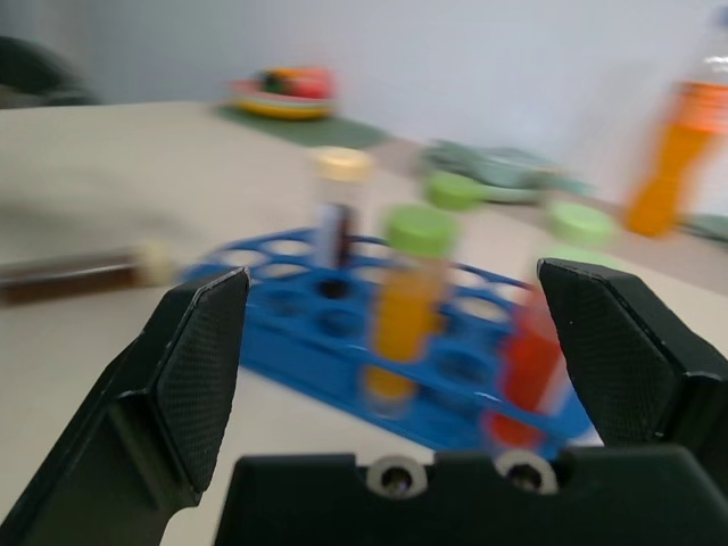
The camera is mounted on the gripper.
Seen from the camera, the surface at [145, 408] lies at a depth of 6.1 cm.
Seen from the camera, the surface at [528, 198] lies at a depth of 57.3 cm.
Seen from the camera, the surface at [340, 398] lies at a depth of 25.1 cm.
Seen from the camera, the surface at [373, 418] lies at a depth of 24.7 cm.
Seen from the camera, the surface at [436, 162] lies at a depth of 63.0 cm.
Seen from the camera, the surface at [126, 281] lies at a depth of 30.6 cm.
